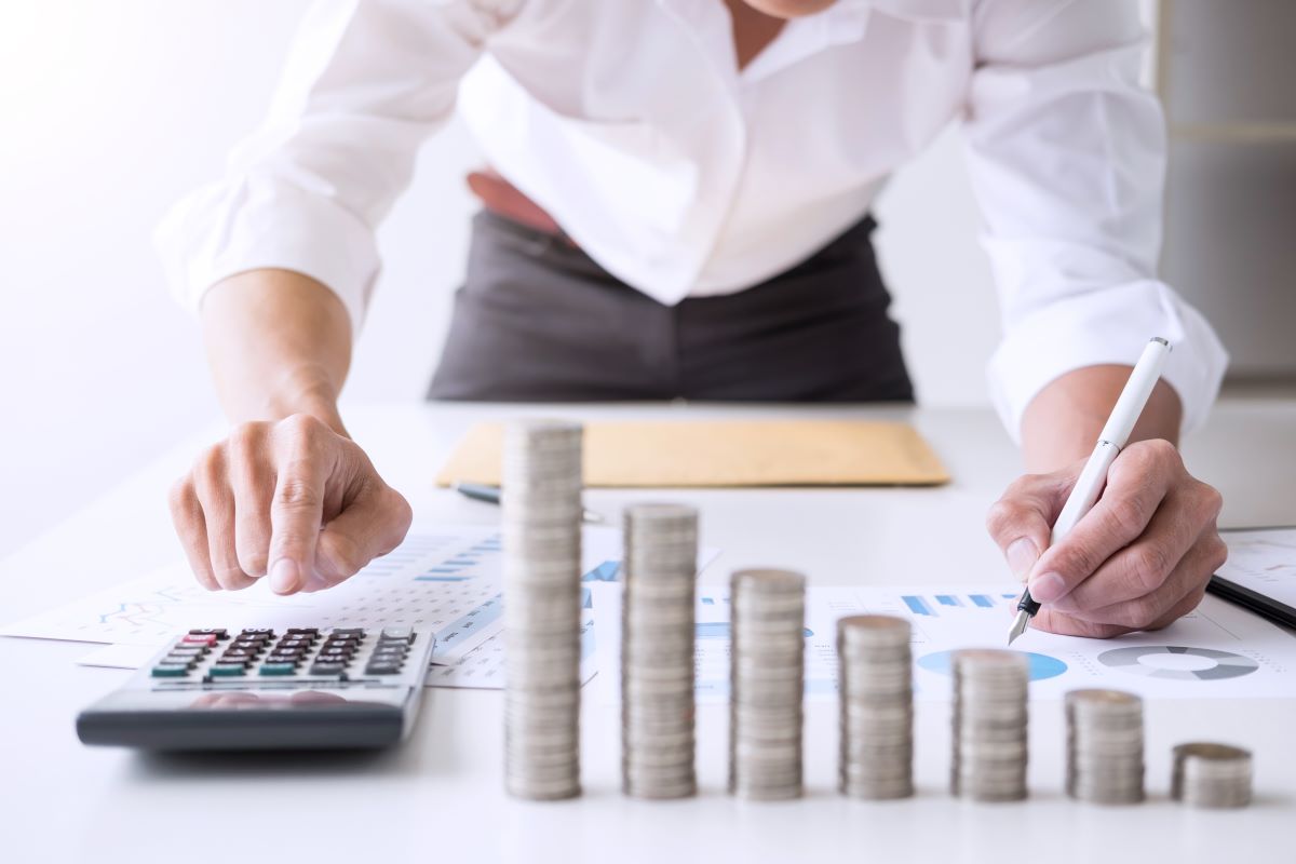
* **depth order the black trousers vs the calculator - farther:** The black trousers.
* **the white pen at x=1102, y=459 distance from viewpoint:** 0.864 m.
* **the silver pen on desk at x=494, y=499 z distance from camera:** 1.089 m.
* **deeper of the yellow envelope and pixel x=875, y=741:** The yellow envelope.
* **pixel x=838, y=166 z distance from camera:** 1.252 m.
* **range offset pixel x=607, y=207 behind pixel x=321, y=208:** 0.231 m.
